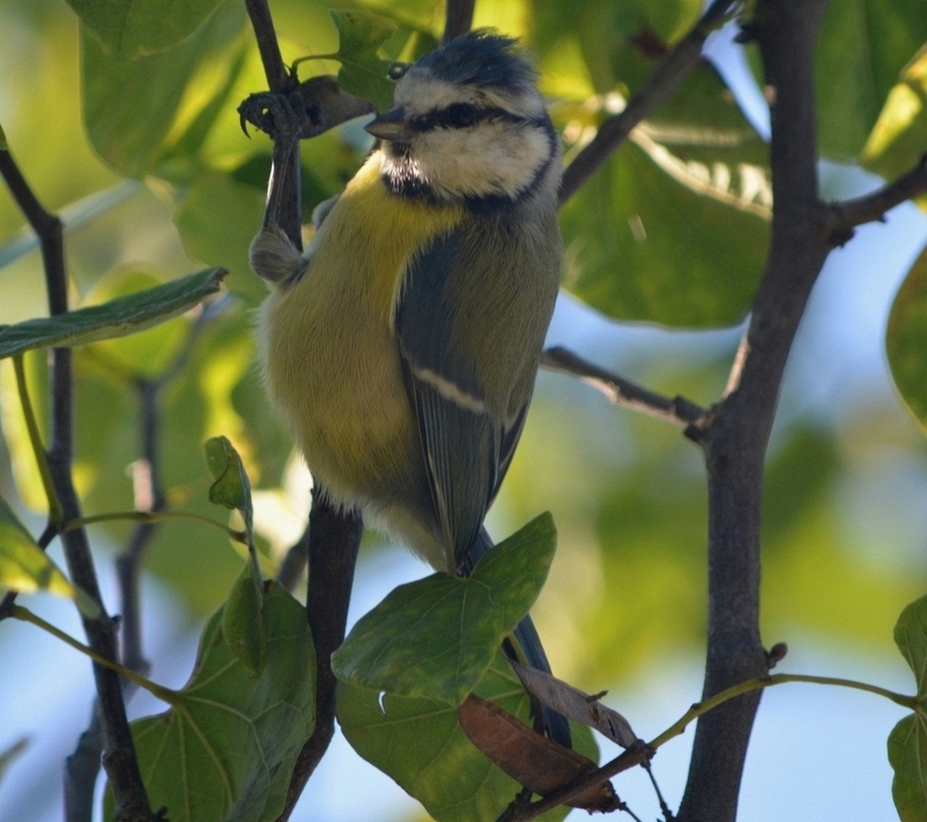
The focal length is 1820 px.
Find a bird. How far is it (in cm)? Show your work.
Pixel: (423, 308)
Edge pixels: (461, 35), (551, 736)
Size in pixels = sqrt((551 - 461)^2 + (736 - 35)^2) = 707 px
Physical size ≈ 11.4 cm
Depth = focal length * physical size / size in pixels = 1820 * 11.4 / 707 = 29.3 cm
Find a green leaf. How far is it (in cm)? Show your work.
Pixel: (676, 216)
Edge pixels: (628, 318), (728, 94)
Size in pixels = sqrt((728 - 628)^2 + (318 - 94)^2) = 245 px
Physical size ≈ 4.4 cm
Depth = focal length * physical size / size in pixels = 1820 * 4.4 / 245 = 32.7 cm
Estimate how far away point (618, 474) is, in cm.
38.9
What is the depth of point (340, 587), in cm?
25.2
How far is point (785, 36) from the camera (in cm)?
28.7
